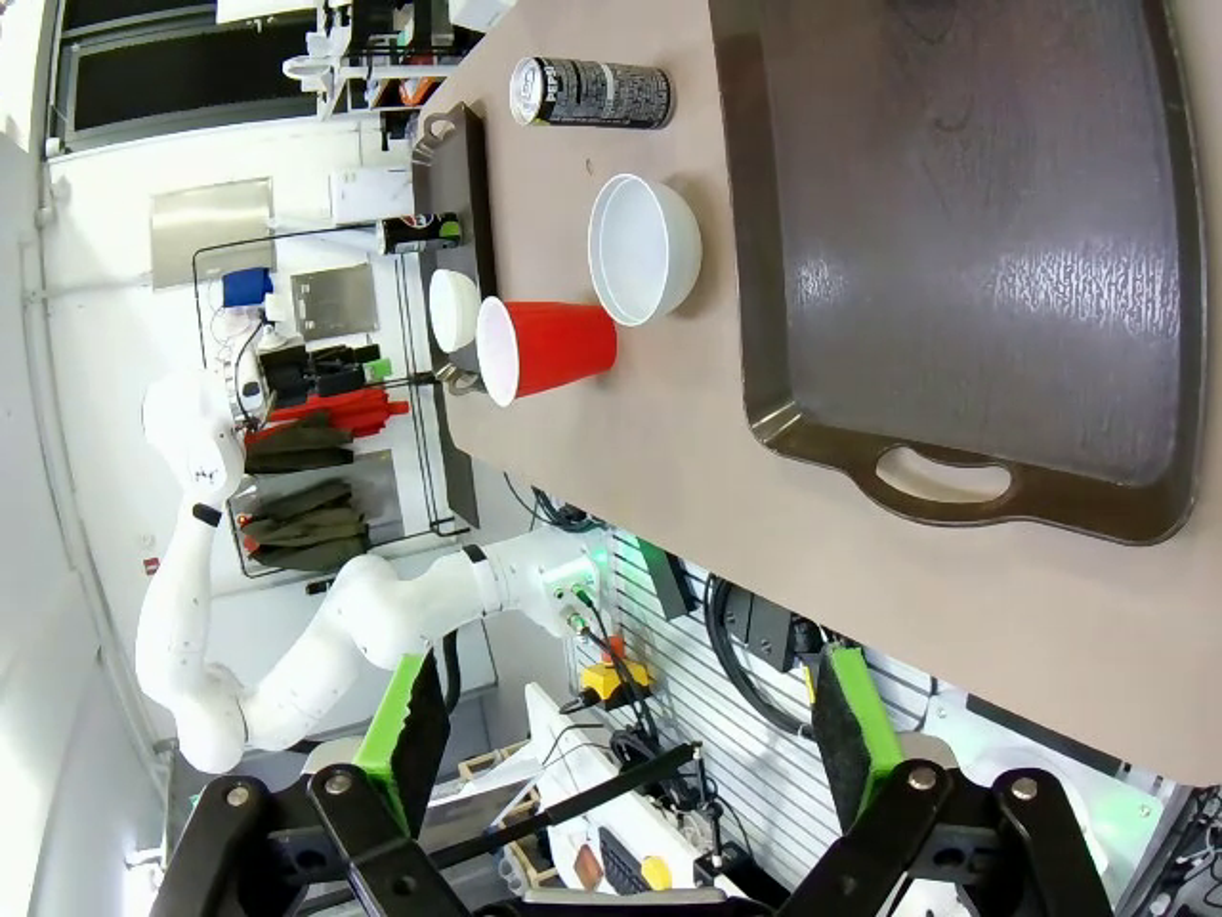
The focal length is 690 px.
- How long would the red cup be if I held it up to a ruler?
- 5.1 inches
- Do you know how wide the red cup is?
- 3.0 inches
- whats closer to the camera the tray at pixel x=965, y=176 or the red cup
- the tray
